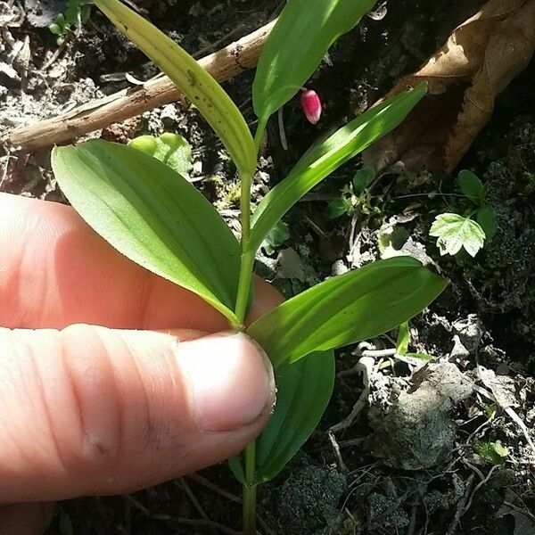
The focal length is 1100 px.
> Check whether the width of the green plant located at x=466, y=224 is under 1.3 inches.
yes
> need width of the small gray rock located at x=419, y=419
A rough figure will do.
1 inch
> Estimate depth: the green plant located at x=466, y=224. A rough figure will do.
11 inches
